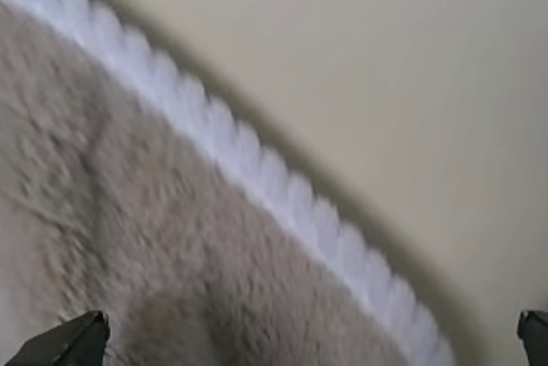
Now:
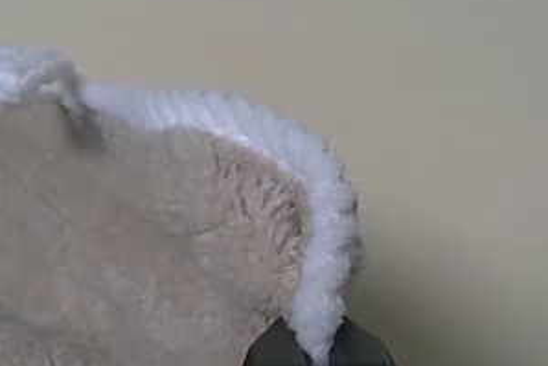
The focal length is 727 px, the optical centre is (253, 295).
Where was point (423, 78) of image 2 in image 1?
out of view
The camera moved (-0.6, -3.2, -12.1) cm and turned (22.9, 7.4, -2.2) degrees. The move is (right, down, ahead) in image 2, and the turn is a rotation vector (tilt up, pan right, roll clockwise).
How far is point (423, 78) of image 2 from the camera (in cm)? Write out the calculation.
In image 1: out of view, so can't triangulate
Estimated depth ≈ 27.1 cm
